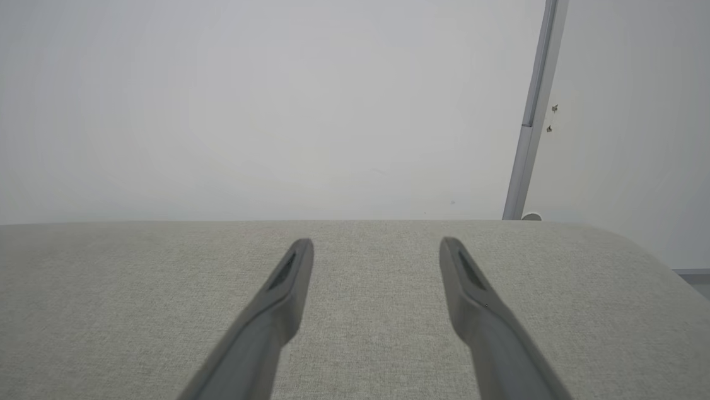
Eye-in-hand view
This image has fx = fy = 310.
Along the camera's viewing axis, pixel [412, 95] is 0.512 metres out.
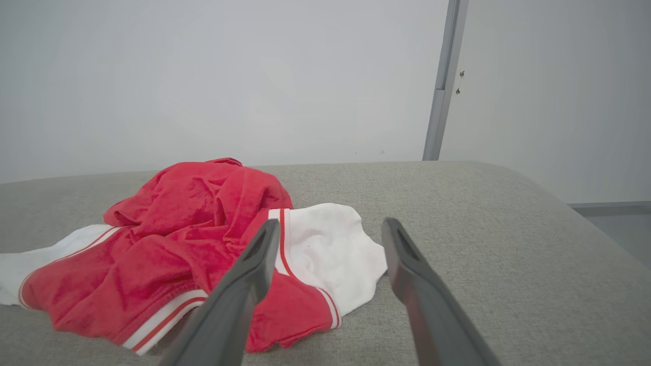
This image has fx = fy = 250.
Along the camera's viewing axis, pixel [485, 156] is 0.673 metres out.
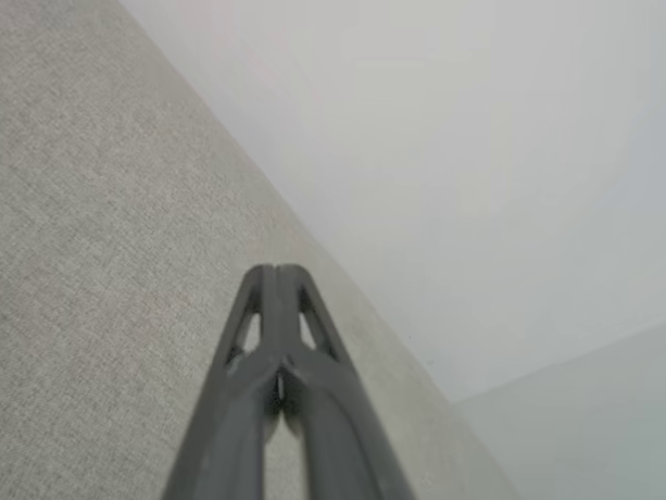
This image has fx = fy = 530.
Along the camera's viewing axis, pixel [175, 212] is 0.295 metres out.
